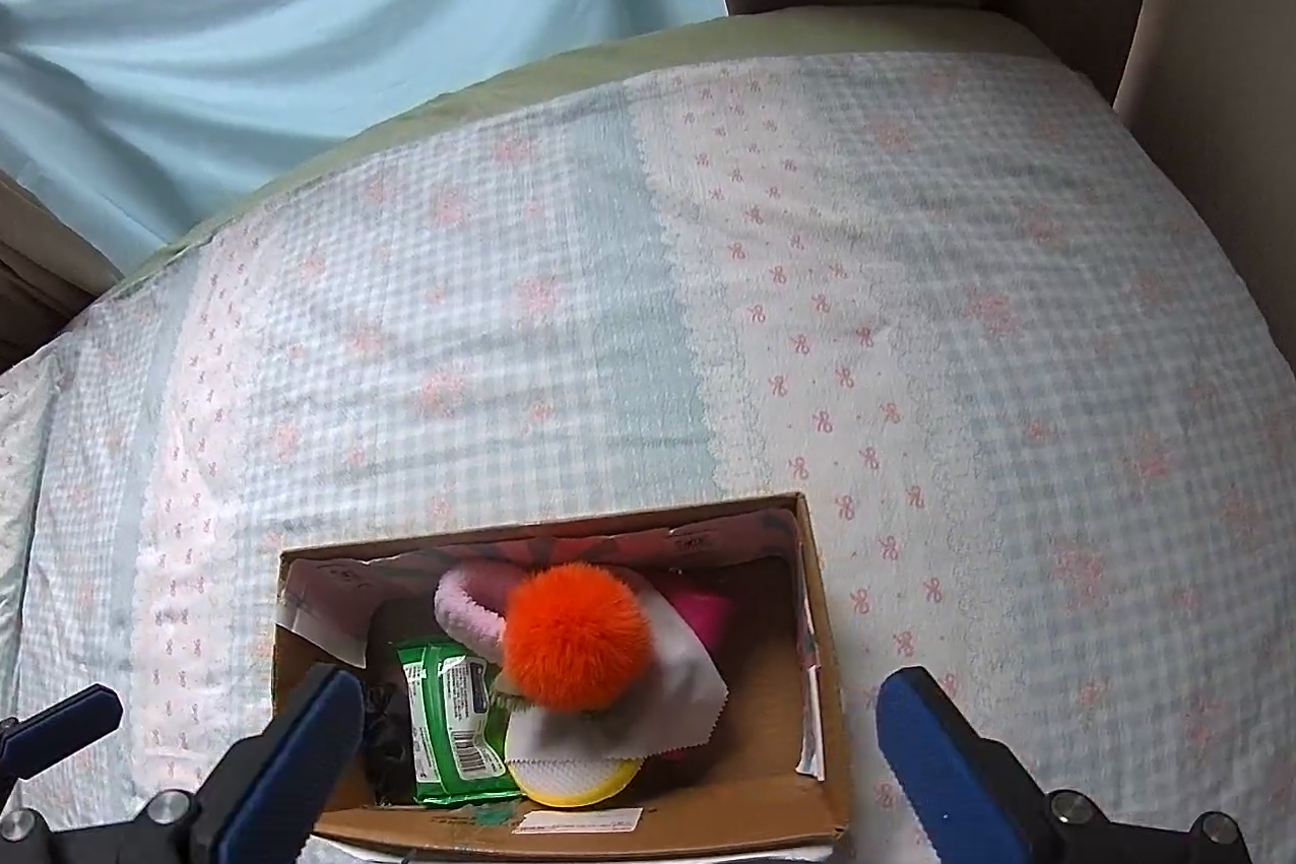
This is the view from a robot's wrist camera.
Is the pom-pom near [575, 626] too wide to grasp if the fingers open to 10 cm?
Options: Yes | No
No
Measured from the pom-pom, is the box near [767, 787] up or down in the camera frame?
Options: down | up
down
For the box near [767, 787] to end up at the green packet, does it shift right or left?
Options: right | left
left
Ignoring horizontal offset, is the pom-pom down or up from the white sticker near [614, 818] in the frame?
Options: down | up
up
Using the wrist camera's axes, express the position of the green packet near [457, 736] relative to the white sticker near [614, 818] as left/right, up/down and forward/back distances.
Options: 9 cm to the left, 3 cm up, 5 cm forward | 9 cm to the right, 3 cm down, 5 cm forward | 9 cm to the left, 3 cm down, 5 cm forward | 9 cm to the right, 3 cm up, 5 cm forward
9 cm to the left, 3 cm up, 5 cm forward
